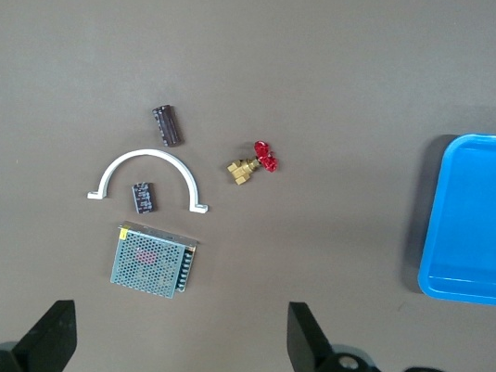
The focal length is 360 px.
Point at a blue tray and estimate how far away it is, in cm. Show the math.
Position in the image: (459, 261)
Opposite edges: (457, 138), (457, 300)
Apparent span = 300 - 138 = 162 px
Real span ~ 25.6 cm
Depth = focal length * real span / apparent span = 360 * 25.6 / 162 = 56.9 cm
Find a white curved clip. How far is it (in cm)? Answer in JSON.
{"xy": [99, 195], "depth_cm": 59.2}
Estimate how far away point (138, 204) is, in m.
0.588
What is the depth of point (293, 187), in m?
0.588
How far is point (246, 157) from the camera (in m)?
0.586
